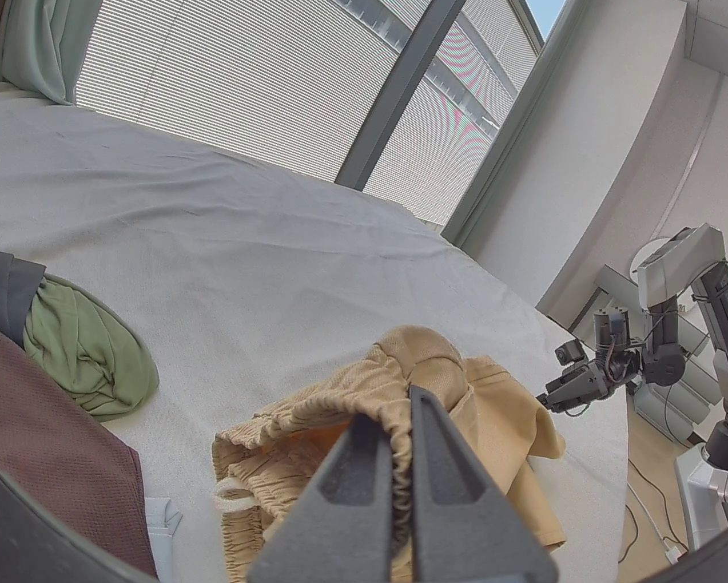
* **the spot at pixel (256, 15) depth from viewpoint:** 30.6 inches
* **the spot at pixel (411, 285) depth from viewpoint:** 28.9 inches
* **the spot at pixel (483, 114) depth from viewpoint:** 65.5 inches
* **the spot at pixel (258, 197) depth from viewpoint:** 29.3 inches
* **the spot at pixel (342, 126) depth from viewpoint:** 52.7 inches
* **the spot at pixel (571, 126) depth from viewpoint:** 61.8 inches
